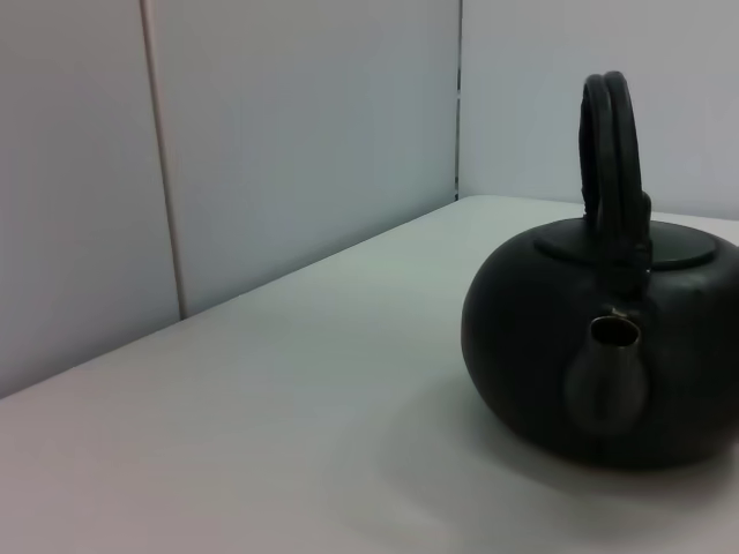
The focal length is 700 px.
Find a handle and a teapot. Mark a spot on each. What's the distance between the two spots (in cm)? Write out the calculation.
Handle: at (617, 204), depth ≈ 25.3 cm
Teapot: at (602, 322), depth ≈ 21.5 cm
Offset across the image ≈ 4.4 cm
Depth offset = 25.3 - 21.5 = 3.8 cm
Total distance = sqrt(offset across the image^2 + depth offset^2) = sqrt(4.4^2 + 3.8^2) = 5.8 cm
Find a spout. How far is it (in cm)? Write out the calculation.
Location: (606, 386)
Edge pixels: (565, 375), (646, 375)
Span in pixels = 646 - 565 = 81 px
Physical span ≈ 2.6 cm
Depth = focal length * physical span / span in pixels = 700 * 2.6 / 81 = 22.5 cm
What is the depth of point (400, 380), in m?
0.373
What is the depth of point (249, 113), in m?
0.487
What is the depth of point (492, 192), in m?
0.764
